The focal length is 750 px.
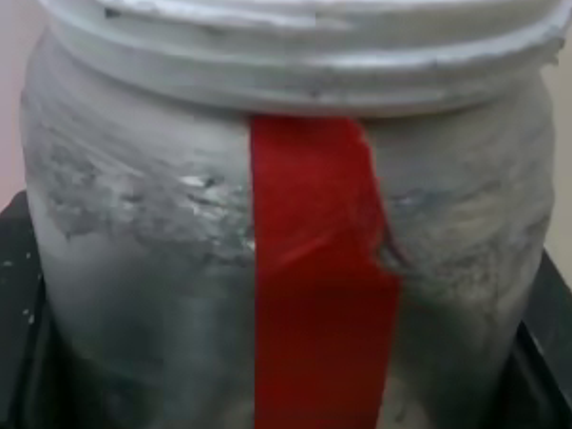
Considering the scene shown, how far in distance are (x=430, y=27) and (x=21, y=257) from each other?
42 millimetres

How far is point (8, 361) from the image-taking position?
0.06 metres

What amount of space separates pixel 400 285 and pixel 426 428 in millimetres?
15

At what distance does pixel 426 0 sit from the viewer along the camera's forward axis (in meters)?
0.05

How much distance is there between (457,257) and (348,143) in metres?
0.01

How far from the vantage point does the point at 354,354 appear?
59 mm

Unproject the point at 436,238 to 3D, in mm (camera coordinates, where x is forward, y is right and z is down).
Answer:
(58, 11, 2)

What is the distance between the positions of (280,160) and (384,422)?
0.078 ft

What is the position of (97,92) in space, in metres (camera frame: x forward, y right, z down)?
(0.055, -0.014, -0.009)

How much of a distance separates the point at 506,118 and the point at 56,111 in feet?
0.12

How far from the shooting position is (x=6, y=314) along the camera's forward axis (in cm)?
6.3

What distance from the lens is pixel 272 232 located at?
55 millimetres

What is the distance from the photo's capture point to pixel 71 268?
0.196 ft

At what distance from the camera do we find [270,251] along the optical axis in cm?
5.5

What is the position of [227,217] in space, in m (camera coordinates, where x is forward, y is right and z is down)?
(0.054, -0.004, 0.000)

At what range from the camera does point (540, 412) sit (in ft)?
0.21

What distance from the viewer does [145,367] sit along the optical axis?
6.1 centimetres

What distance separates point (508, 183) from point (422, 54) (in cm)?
1.3
